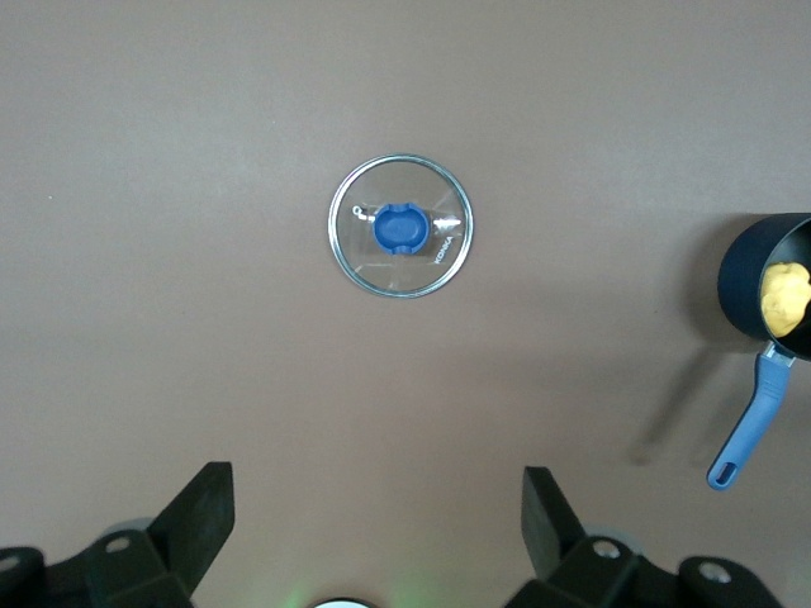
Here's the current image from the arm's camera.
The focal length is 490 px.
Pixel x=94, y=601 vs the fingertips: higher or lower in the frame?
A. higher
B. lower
B
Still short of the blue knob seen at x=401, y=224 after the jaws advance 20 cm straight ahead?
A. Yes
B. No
A
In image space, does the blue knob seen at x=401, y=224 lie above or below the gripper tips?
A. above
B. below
A
